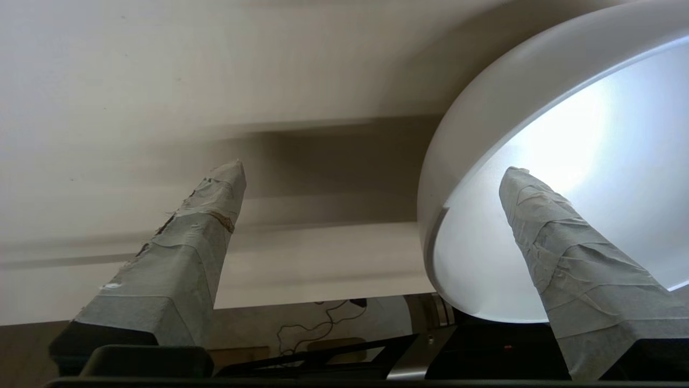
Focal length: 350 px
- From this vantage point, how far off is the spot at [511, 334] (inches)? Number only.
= 18.8
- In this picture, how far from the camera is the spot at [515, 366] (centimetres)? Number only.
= 44.8
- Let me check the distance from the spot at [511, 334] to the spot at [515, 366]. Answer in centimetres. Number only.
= 4.3
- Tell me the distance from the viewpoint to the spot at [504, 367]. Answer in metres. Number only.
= 0.447
